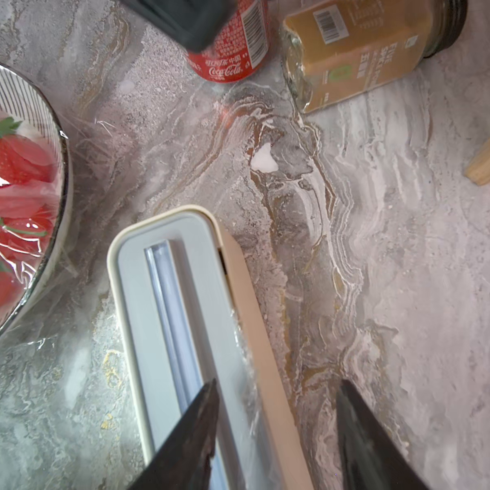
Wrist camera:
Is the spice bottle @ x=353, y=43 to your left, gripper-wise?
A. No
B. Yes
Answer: A
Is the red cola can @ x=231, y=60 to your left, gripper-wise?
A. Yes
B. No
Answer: A
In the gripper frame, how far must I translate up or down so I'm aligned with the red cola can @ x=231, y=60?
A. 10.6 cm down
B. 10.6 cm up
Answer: B
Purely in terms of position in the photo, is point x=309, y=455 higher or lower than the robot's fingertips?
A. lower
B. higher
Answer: A
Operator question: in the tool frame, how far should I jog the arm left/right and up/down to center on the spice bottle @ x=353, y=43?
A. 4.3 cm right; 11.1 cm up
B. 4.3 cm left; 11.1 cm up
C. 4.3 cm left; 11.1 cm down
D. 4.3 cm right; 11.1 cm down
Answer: A
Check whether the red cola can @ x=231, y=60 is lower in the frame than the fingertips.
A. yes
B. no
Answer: B
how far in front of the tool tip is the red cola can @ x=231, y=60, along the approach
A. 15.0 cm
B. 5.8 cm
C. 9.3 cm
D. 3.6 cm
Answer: A
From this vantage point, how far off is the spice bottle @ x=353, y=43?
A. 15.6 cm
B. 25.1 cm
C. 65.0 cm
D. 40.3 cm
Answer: A
